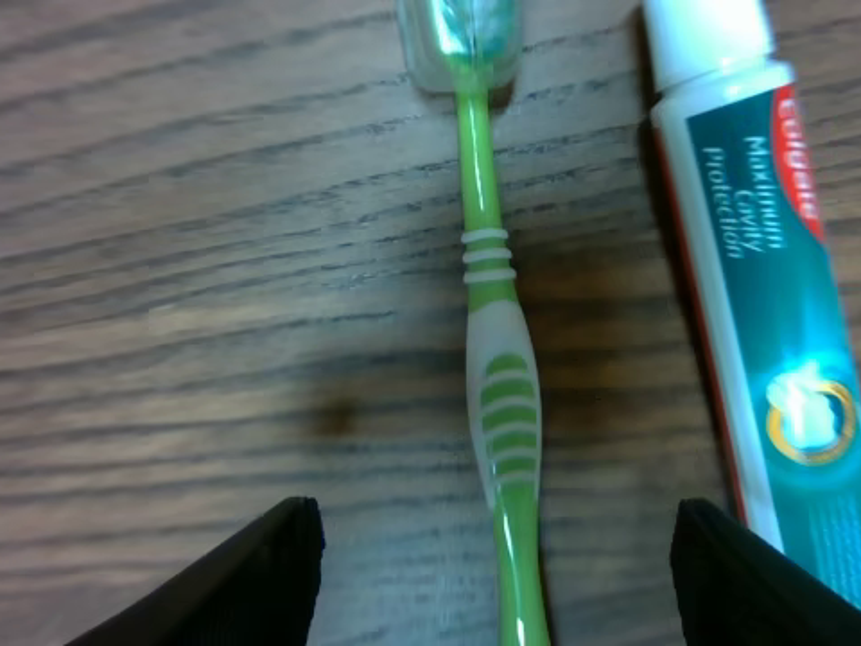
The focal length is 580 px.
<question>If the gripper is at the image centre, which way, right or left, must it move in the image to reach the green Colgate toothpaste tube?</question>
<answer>right</answer>
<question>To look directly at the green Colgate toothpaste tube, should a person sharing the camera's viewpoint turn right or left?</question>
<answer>right</answer>
